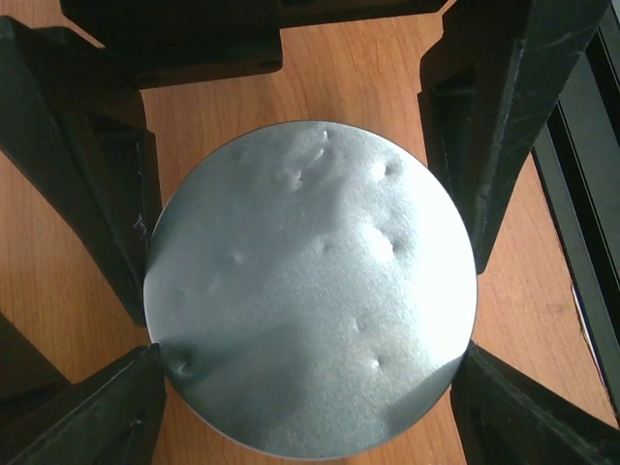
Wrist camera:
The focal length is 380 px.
Where along the depth axis is pixel (454, 98), counting from the camera? -> 0.125 m.
what's the real distance pixel (444, 121) to pixel (231, 123) -> 0.126 m.
What depth does the camera see pixel (105, 211) at? -> 0.088 m.
Depth reading at pixel (367, 273)? -> 0.091 m.
What's the range from the camera to pixel (442, 132)? -> 0.124 m.
From where this photo was taken, how far away is pixel (231, 123)? -> 0.211 m.
Looking at this photo, is pixel (444, 121) or pixel (483, 100) farther from where the picture was taken? -> Pixel (444, 121).
